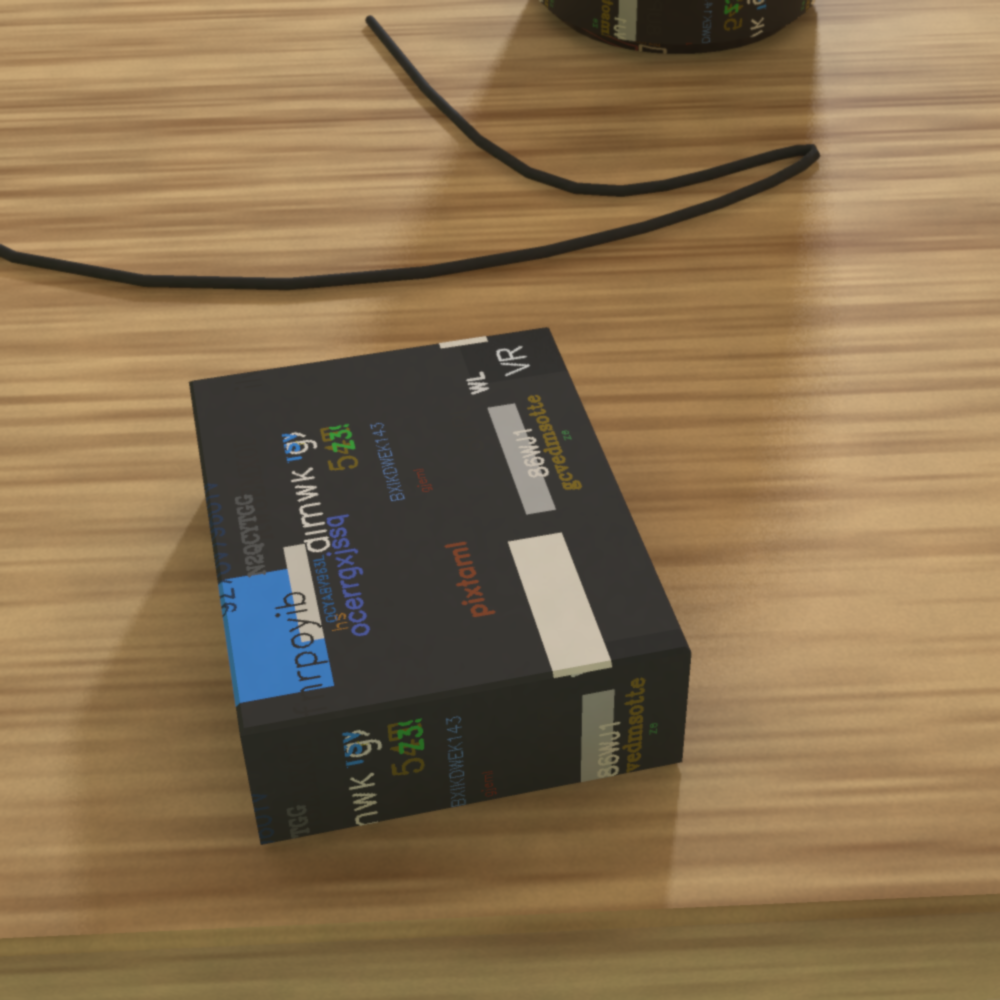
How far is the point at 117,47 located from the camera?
495 mm

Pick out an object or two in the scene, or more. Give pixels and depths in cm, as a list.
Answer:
- box [430, 585]: 27.5 cm

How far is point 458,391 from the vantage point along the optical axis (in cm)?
31.5

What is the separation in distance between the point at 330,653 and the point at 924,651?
11.2cm

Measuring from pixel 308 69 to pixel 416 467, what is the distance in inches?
8.79

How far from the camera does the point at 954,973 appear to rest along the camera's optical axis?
0.895ft

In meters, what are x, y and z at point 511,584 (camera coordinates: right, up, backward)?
(0.002, -0.014, -0.275)

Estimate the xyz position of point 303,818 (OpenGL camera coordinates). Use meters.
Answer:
(-0.032, -0.052, -0.268)

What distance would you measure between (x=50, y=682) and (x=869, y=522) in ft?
0.532

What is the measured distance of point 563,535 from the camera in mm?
284

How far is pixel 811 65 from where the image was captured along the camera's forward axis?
0.477m

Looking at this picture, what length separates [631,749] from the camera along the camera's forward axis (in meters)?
0.276

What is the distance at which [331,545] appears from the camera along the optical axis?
11.14 inches

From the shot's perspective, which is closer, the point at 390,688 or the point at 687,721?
the point at 390,688

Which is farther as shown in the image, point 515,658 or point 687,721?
point 687,721

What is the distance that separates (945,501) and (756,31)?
0.660 ft

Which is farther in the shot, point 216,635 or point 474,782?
point 216,635

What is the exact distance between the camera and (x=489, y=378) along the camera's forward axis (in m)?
0.318
